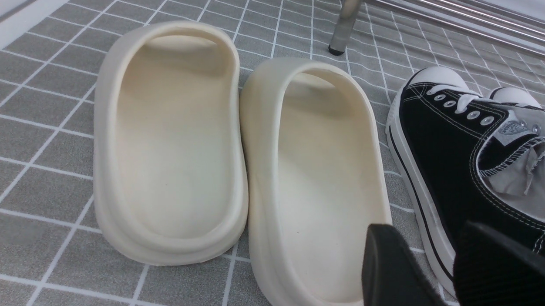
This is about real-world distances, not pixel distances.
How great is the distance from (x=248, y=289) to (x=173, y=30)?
0.18m

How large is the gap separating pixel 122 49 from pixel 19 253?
138 mm

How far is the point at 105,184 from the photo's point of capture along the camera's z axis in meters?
0.21

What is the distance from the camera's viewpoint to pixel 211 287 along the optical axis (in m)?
0.22

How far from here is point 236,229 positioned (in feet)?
0.74

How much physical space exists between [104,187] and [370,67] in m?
0.37

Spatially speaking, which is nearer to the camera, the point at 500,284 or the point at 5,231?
the point at 500,284

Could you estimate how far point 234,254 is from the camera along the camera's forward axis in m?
0.24

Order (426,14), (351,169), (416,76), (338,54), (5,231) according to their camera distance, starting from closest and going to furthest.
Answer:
(5,231)
(351,169)
(416,76)
(338,54)
(426,14)

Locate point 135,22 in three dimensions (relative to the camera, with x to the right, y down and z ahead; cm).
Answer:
(-14.0, -13.4, 40.6)

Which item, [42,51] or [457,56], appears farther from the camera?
[457,56]

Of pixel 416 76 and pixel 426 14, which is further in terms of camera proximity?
pixel 426 14

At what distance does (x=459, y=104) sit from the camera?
33.0 centimetres

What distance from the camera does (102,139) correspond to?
22.8cm

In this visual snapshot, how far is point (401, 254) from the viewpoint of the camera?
96 mm

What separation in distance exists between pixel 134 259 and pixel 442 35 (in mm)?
599

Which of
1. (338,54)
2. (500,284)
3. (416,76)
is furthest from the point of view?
(338,54)

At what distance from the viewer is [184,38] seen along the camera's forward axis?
0.30 meters

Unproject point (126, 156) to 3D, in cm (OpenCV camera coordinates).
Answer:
(-9.0, 0.2, 24.4)

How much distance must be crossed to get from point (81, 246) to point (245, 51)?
11.08 inches

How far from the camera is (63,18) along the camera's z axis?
0.38 metres

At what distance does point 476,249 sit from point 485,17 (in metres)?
0.65

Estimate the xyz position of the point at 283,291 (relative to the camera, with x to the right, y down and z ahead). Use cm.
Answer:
(0.6, 7.3, 20.8)
